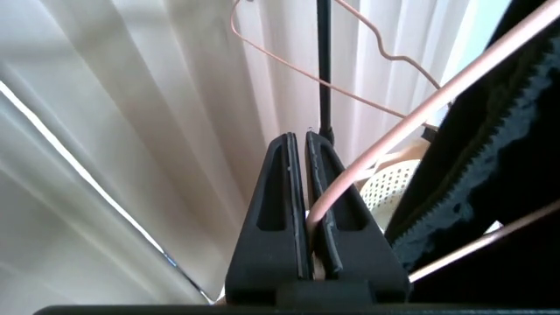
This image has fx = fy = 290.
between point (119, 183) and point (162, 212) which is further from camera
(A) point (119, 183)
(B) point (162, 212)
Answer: B
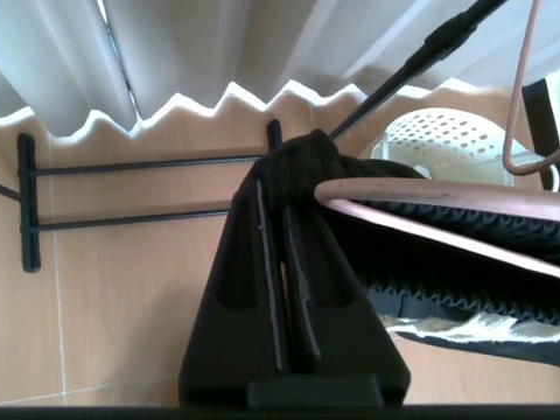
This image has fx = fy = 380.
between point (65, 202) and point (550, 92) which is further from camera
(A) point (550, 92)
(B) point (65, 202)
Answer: A
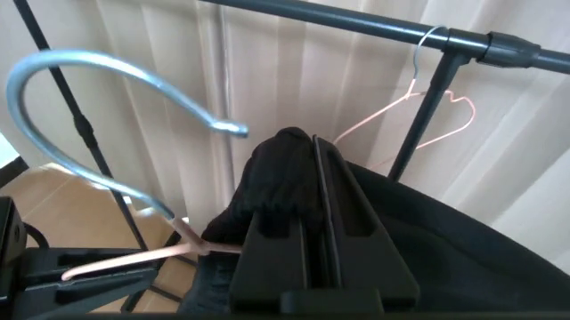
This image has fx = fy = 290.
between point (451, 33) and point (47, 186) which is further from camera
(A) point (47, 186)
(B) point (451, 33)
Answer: A
